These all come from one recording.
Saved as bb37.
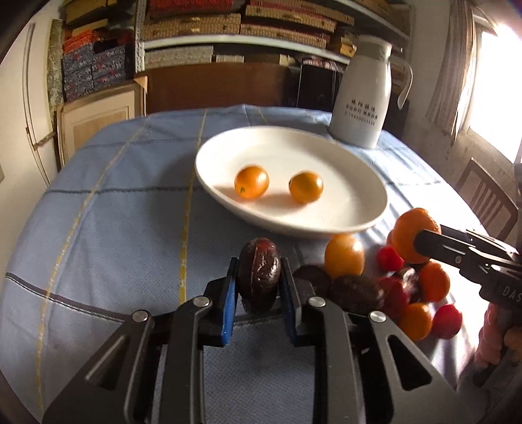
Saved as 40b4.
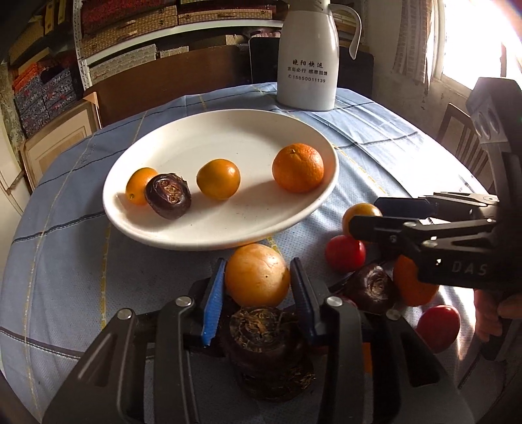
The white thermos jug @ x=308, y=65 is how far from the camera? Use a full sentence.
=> In this image, the depth of the white thermos jug @ x=308, y=65 is roughly 30.7 cm.
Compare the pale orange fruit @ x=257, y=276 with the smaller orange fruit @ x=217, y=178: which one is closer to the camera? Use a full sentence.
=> Between the pale orange fruit @ x=257, y=276 and the smaller orange fruit @ x=217, y=178, the one more in the foreground is the pale orange fruit.
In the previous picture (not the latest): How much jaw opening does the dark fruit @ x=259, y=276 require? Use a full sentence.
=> To fit around the dark fruit @ x=259, y=276, the fingers should spread 2.2 cm.
